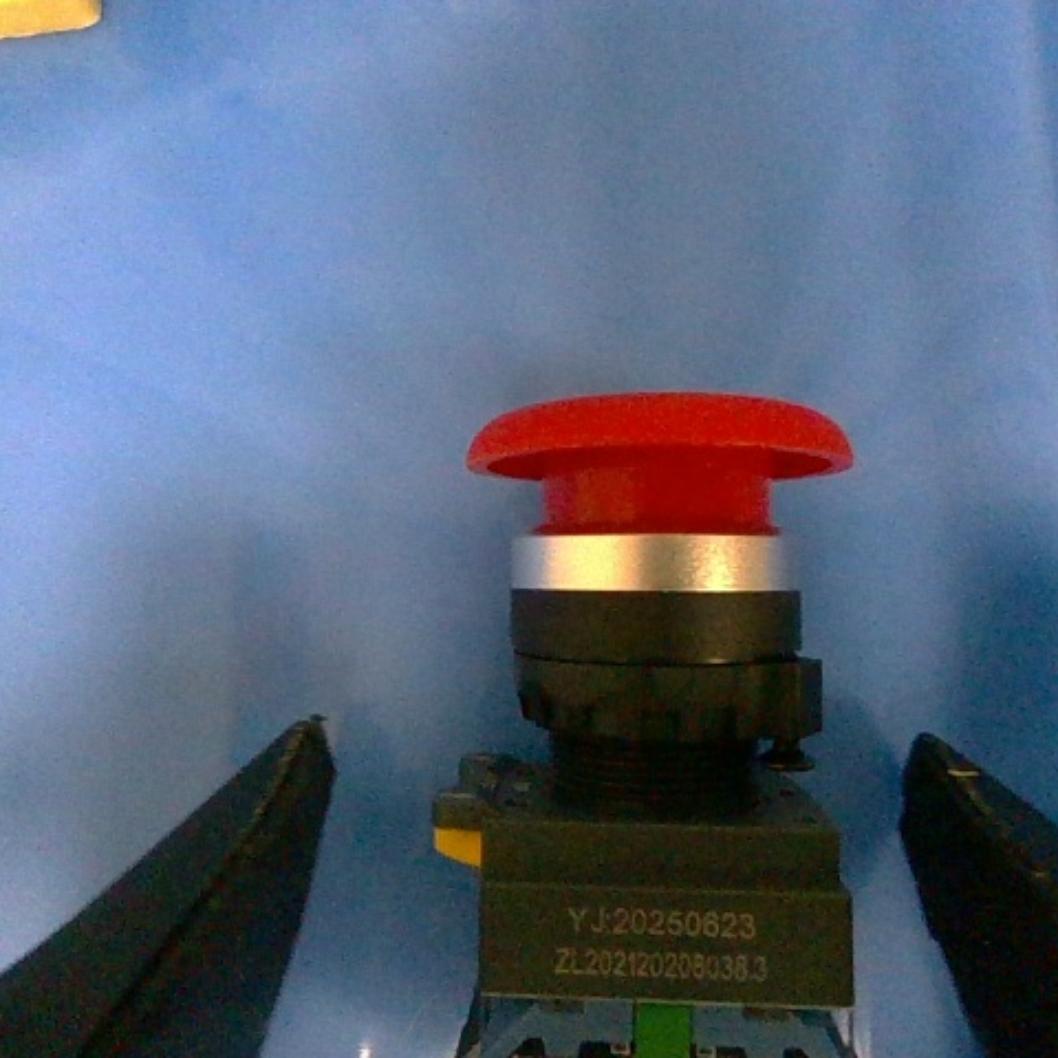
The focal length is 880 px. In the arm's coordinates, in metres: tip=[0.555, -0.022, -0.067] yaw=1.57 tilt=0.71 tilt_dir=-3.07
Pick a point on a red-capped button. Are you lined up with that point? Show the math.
Red-capped button: pixel (660, 662)
Spot straight below the gripper: (598, 727)
Error right in the image ≈ 0.006 m
Error up in the image ≈ 0.007 m
Image right, in the arm's axes = (cos(yaw), sin(yaw)) = (cos(1.57), sin(1.57)) = (0.001, 1.000)
Image up, in the arm's axes = (-sin(yaw), cos(yaw)) = (-1.000, 0.001)
Move = error right · image right + error up · image up = 0.006 · (0.001, 1.000) + 0.007 · (-1.000, 0.001) = (-0.007, 0.006) m
Goal = tip + move = (0.555, -0.022) + (-0.007, 0.006) = (0.548, -0.016) m
Distance to move = √((-0.007)² + 0.006²) = 0.009 m
Lined up (within 0.02 m)? 0.009 < 0.02, so yes
